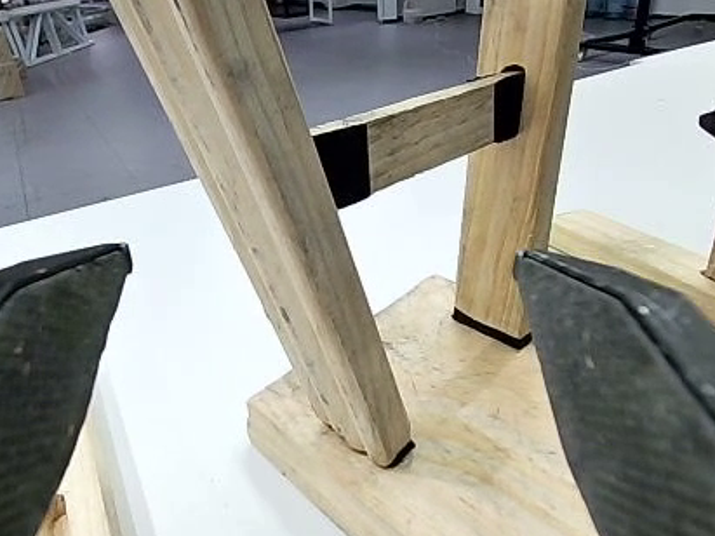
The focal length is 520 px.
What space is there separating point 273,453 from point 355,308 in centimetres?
9.6

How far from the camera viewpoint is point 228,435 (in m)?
0.240

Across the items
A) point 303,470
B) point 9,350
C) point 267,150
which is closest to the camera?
point 9,350

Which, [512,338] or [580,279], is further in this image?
[512,338]

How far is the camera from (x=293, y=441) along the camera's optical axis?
20.6 cm

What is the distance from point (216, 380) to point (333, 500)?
103 mm

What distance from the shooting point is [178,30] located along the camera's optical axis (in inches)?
4.12

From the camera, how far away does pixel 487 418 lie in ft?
0.700

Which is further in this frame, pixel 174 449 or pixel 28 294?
pixel 174 449

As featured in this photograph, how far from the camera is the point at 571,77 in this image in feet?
0.706

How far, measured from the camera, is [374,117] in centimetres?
16.1

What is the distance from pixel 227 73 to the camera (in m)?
0.108

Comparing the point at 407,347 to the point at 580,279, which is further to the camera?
the point at 407,347

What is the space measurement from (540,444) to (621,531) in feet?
0.475

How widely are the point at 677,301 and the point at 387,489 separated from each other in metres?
0.143

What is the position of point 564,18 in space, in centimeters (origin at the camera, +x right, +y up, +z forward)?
(7.9, 9.5, 20.0)

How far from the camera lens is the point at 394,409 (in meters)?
0.186

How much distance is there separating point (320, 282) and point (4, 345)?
89mm

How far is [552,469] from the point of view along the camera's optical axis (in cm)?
19.3

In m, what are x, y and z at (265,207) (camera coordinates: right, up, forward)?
(-0.023, 0.015, 0.130)

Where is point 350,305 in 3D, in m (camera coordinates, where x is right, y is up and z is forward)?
(-0.002, -0.011, 0.155)

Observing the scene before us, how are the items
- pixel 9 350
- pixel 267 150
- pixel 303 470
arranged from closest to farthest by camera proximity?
1. pixel 9 350
2. pixel 267 150
3. pixel 303 470

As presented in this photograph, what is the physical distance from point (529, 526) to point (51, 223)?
418 mm
